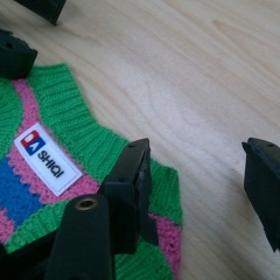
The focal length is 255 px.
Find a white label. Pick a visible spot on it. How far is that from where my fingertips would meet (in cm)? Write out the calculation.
Where the fingertips would meet: pixel (196, 154), depth ~ 11.2 cm
White label: pixel (49, 159), depth ~ 11.6 cm
Ahead = object depth - fingertip depth = 11.6 - 11.2 = 0.4 cm
Right of the fingertips ~ -6.7 cm
Down from the fingertips ~ 0.2 cm
Straight-line distance = sqrt(ahead**2 + right**2 + down**2) = sqrt(0.4**2 + (-6.7)**2 + 0.2**2) = 6.7 cm
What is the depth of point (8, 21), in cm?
17.3
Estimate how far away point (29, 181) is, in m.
0.113
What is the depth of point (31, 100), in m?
0.134
